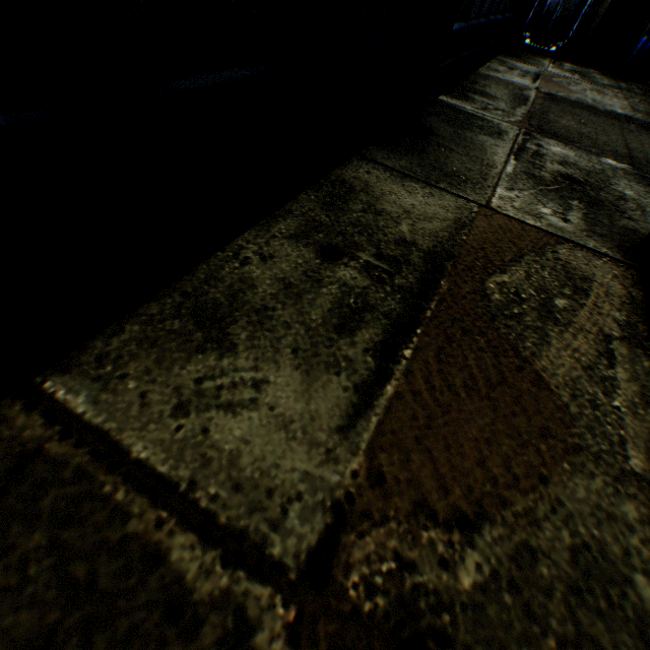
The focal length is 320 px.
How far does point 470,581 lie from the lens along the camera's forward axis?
1553mm

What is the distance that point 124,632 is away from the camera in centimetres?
126

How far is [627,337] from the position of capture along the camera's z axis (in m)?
2.92

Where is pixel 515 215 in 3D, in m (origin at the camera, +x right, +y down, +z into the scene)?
(2.40, -1.38, 4.10)

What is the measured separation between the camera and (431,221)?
3.66 meters

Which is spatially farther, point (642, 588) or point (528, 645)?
point (642, 588)

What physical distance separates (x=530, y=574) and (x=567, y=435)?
95 centimetres

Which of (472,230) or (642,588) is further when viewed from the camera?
(472,230)

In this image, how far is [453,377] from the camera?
231 cm

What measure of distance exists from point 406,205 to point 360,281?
5.16ft

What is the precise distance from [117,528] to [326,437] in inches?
42.0

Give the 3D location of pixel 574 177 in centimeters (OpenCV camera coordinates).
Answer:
(411, -244, 536)

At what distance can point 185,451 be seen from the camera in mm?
1711

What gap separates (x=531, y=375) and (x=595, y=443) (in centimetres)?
55

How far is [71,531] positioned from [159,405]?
64 cm

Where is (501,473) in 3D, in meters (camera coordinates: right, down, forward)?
(1.04, 0.88, 1.92)

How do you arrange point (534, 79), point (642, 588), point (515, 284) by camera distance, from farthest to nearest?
point (534, 79)
point (515, 284)
point (642, 588)

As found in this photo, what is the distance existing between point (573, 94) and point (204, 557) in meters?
14.4

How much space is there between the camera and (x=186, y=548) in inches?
57.2

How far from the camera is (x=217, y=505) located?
1.58 metres

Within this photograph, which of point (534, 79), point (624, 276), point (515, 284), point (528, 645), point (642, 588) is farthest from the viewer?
point (534, 79)

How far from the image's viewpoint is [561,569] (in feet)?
5.41
